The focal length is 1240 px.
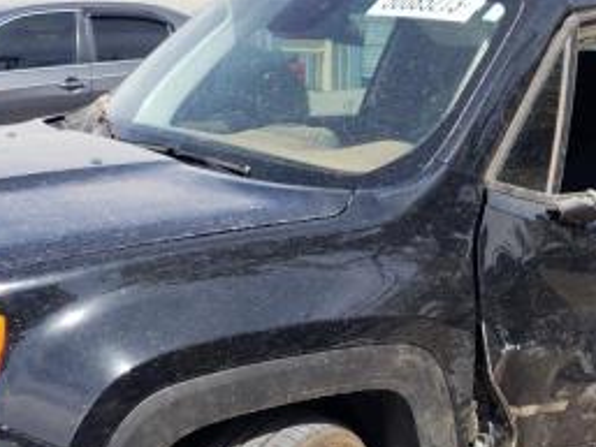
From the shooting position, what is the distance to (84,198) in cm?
294

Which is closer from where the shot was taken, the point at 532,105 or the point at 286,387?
the point at 286,387

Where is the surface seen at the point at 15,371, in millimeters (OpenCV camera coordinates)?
(-549, 289, 2416)

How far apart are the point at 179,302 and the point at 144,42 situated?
314 inches

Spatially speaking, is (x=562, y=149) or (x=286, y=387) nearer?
(x=286, y=387)

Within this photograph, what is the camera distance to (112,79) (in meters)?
9.86

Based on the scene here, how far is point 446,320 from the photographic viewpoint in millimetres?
2974

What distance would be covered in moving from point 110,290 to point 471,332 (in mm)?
970

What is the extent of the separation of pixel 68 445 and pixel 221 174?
3.34 ft

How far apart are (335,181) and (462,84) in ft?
1.48

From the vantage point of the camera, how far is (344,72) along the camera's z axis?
3.55 m

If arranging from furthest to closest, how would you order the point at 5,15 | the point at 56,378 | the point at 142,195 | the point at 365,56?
the point at 5,15
the point at 365,56
the point at 142,195
the point at 56,378

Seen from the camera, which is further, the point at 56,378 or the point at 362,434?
the point at 362,434

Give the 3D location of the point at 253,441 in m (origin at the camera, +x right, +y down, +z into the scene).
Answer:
(-0.10, 0.48, 2.70)

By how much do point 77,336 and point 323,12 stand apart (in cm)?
166

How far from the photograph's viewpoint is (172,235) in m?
2.70

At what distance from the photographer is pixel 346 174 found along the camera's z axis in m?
3.10

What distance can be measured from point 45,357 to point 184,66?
177 cm

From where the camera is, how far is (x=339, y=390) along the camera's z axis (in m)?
2.77

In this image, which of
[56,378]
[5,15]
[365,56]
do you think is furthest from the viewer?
[5,15]

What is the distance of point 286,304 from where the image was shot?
2.69 m

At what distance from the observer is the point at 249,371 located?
2613 millimetres

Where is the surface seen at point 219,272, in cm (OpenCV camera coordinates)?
(-17, 10, 265)
